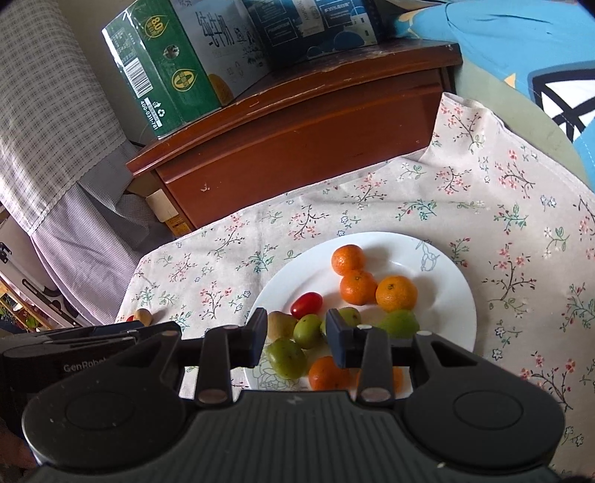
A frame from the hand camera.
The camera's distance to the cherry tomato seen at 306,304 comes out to 9.5 inches.
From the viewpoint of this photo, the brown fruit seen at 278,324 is 9.1 inches away.
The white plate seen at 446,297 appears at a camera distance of 8.0 inches.
